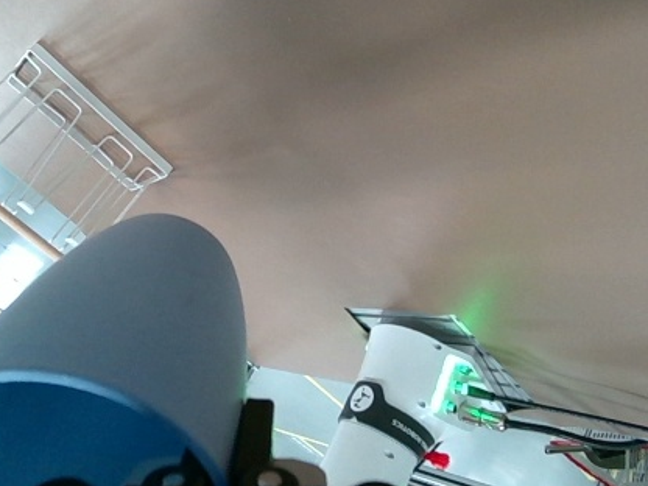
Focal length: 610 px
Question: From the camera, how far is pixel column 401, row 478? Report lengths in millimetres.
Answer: Approximately 765mm.

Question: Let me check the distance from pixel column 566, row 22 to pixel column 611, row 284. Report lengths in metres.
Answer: Approximately 0.28m.

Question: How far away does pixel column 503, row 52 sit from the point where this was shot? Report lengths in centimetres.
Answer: Approximately 41cm.

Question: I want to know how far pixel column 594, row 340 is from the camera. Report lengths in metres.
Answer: Approximately 0.65m.

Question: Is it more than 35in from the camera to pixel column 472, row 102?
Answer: No.

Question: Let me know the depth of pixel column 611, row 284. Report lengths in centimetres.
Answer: Approximately 56cm.

